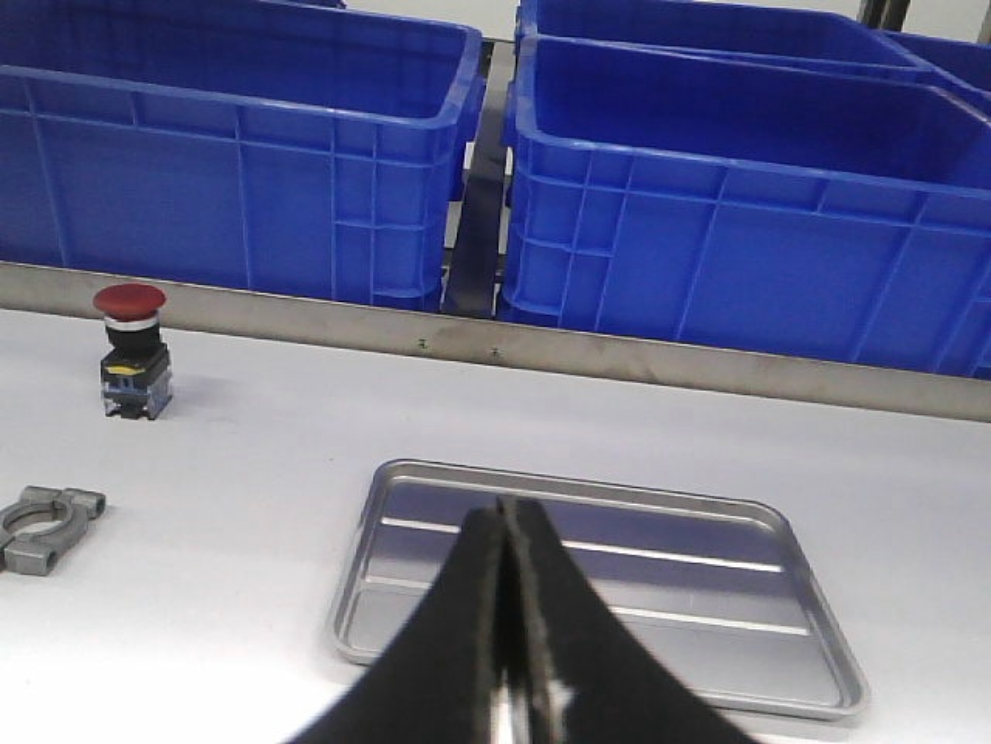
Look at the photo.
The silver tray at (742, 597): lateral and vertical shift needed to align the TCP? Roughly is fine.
Right: 12cm, down: 18cm
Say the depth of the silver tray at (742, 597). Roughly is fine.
39cm
